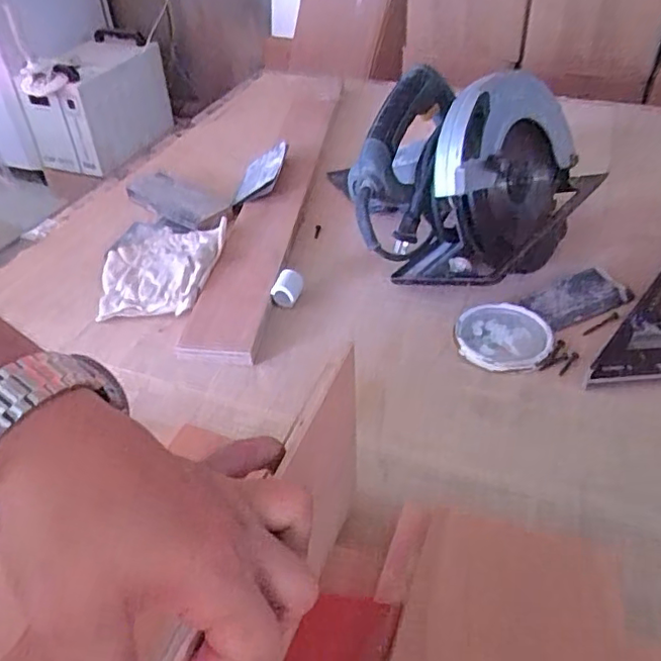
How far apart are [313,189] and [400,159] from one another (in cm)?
16.5

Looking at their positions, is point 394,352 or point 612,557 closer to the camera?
point 612,557

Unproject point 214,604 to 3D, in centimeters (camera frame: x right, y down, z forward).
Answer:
(-4.0, 9.6, 21.5)

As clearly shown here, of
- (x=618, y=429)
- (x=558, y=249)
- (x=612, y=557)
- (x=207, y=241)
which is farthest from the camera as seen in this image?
(x=207, y=241)

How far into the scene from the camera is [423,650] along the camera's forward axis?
0.378 metres

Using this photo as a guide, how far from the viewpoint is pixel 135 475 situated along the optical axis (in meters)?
0.235

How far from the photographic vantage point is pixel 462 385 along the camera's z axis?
56.0cm

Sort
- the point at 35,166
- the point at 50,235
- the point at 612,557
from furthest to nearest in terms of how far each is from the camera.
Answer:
the point at 35,166, the point at 50,235, the point at 612,557

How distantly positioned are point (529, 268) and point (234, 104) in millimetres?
728

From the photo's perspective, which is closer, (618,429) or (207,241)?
(618,429)

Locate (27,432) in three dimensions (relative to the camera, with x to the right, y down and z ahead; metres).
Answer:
(-0.108, 0.036, 0.220)

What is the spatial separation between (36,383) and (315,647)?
24.6 cm

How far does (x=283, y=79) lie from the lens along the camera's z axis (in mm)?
1152

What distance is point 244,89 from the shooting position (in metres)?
1.170

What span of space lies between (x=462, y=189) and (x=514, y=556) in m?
0.322

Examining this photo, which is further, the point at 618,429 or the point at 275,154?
the point at 275,154

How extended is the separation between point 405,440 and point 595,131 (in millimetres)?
629

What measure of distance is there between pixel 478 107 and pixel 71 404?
45.2 centimetres

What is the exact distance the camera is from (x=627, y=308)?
1.971 feet

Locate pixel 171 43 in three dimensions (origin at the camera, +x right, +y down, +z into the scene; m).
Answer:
(-0.534, -0.961, 2.063)

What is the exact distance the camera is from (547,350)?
22.58 inches

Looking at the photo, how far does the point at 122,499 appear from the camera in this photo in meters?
0.224

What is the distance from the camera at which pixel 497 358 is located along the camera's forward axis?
57.8 cm
